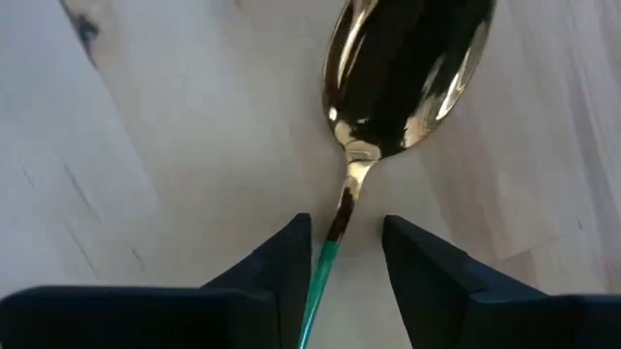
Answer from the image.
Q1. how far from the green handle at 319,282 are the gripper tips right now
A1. 2 cm.

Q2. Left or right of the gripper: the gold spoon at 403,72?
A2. Right.

